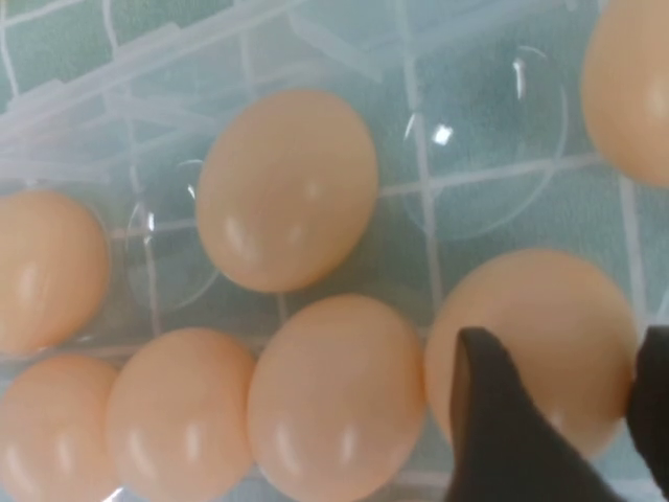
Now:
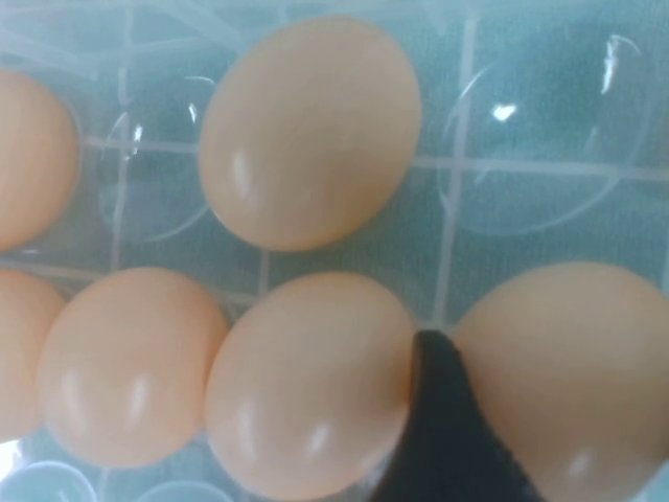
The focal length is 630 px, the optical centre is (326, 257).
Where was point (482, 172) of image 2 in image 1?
[447, 187]
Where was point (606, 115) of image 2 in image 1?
[543, 113]
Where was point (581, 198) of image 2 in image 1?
[540, 189]
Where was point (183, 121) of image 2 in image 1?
[188, 200]
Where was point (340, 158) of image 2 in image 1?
[316, 203]
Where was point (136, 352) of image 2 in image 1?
[183, 405]
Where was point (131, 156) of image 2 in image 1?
[149, 239]
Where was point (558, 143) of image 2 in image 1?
[508, 147]
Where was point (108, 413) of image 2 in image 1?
[169, 462]
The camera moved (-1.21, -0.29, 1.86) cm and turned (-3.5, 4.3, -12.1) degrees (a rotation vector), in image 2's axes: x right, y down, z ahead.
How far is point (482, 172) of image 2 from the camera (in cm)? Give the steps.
Same point in image 1: (447, 187)
Lens distortion: small
Corrected for the turn = (447, 187) rotated by (3.5, -4.3, 12.1) degrees = (416, 171)
Disparity in x = 416 − 482 = -66 px
Pixels from centre = 416 − 326 = 90 px
Depth = (focal length × move right − pixels from centre × move ahead) / disparity = (630 × (-1.21) − 90 × 1.86) / (-66) = (-762.3 − 167.4) / (-66) = -929.7 / (-66) = 14.1 cm
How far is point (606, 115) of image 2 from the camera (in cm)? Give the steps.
Same point in image 1: (543, 113)
Lens distortion: small
Corrected for the turn = (543, 113) rotated by (3.5, -4.3, 12.1) degrees = (523, 120)
Disparity in x = 523 − 606 = -83 px
Pixels from centre = 523 − 326 = 197 px
Depth = (focal length × move right − pixels from centre × move ahead) / disparity = (630 × (-1.21) − 197 × 1.86) / (-83) = (-762.3 − 366.42) / (-83) = -1128.72 / (-83) = 13.6 cm
